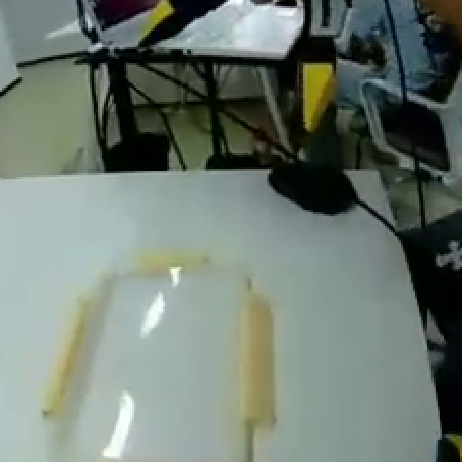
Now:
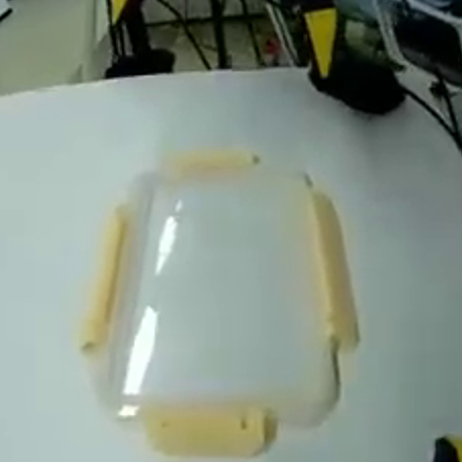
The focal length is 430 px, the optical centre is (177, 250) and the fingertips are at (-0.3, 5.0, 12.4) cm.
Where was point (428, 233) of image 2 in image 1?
[355, 330]
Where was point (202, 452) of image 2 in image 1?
out of view
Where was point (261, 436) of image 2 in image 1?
out of view
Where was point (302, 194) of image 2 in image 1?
[241, 294]
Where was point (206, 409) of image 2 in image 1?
out of view
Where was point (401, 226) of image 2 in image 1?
[330, 324]
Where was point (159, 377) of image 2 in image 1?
[103, 443]
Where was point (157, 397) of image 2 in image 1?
[99, 460]
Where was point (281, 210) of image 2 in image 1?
[222, 307]
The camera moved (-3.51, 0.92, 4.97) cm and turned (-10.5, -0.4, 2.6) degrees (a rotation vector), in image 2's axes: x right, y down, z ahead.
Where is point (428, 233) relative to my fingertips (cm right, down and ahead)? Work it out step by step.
In image 1: (355, 330)
Lens distortion: too large to triangulate
Depth by eye ≈ 27.2 cm
Right of the camera ≈ 18.1 cm
Down from the camera ≈ -1.3 cm
Offset = (right, down, depth) - fingertips = (18.1, -1.3, 27.2) - (-0.3, 5.0, 12.4) = (18.4, -6.3, 14.8) cm
Between the fingers? no
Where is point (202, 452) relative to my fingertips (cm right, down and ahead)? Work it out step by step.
In image 1: out of view, so can't triangulate
Depth by eye ≈ 21.1 cm
Right of the camera ≈ 1.4 cm
Down from the camera ≈ 10.8 cm
Offset = (right, down, depth) - fingertips = (1.4, 10.8, 21.1) - (-0.3, 5.0, 12.4) = (1.7, 5.8, 8.7) cm
Between the fingers? no
